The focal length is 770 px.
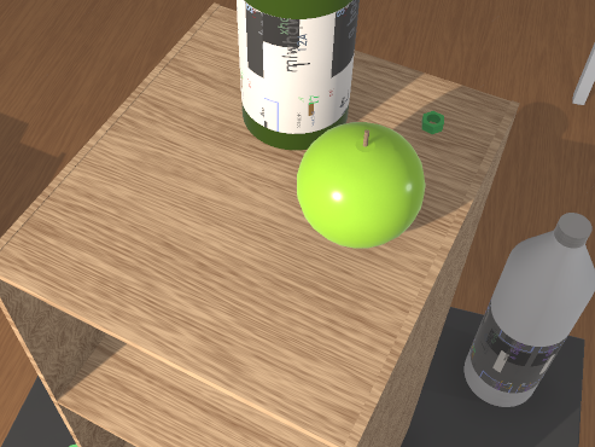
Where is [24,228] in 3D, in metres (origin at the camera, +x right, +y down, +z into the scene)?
(-0.158, 0.003, 0.440)

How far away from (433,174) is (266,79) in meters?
0.117

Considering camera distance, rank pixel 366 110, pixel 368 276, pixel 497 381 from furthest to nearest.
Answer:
pixel 497 381, pixel 366 110, pixel 368 276

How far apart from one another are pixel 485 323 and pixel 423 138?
1.469ft

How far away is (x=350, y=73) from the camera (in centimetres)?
45.9

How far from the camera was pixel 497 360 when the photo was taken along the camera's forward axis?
885 millimetres

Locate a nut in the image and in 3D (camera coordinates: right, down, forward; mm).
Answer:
(432, 117), at (85, -67, 494)

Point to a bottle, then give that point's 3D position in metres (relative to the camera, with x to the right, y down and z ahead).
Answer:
(531, 312), at (0.234, 0.089, 0.789)

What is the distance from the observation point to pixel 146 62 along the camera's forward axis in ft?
8.490

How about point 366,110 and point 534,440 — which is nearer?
point 366,110

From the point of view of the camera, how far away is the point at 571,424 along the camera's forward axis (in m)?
0.947

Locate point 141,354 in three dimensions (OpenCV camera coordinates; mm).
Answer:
(-120, 101, 590)

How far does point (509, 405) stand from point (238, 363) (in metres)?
0.649

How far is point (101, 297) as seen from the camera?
1.356 ft

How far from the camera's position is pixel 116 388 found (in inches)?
22.54

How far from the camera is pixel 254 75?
1.456 feet

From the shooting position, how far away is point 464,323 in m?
1.027

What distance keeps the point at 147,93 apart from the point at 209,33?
72mm

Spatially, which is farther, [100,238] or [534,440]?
[534,440]
